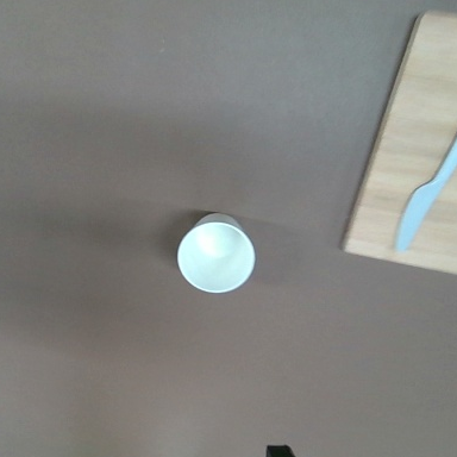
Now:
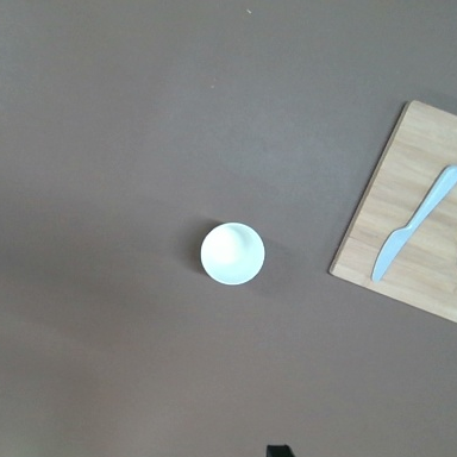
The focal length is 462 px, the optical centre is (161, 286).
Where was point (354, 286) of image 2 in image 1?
[373, 260]
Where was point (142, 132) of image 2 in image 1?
[91, 124]
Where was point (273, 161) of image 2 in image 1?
[252, 128]
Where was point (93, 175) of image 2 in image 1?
[48, 184]
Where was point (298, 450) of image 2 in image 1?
[334, 440]
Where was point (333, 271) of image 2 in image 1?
[346, 248]
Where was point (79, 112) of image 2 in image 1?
[15, 114]
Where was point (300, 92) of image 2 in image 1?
[272, 34]
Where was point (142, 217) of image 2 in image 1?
[113, 220]
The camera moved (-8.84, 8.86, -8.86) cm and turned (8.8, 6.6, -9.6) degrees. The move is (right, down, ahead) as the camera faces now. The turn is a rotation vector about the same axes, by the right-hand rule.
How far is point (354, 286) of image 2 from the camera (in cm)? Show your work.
In image 1: (373, 260)
Lens distortion: small
Corrected for the turn = (373, 260) rotated by (-8.8, -6.6, 9.6) degrees = (309, 361)
Shift in y = 361 - 286 = 75 px
Pixels from centre = 361 - 286 = 75 px
Depth = (focal length × move down - pixels from centre × move ahead) / shift = (462 × 8.86 - 75 × (-8.86)) / 75 = (4093.32 - (-664.5)) / 75 = 4757.82 / 75 = 63.4 cm
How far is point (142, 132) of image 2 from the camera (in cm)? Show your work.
In image 1: (91, 124)
Lens distortion: small
Corrected for the turn = (91, 124) rotated by (-8.8, -6.6, 9.6) degrees = (62, 184)
Shift in x = 62 - 142 = -80 px
Pixels from centre = 62 - 161 = -99 px
Depth = (focal length × move right - pixels from centre × move ahead) / shift = (462 × (-8.84) - (-99) × (-8.86)) / (-80) = (-4084.08 - 877.14) / (-80) = -4961.22 / (-80) = 62.0 cm
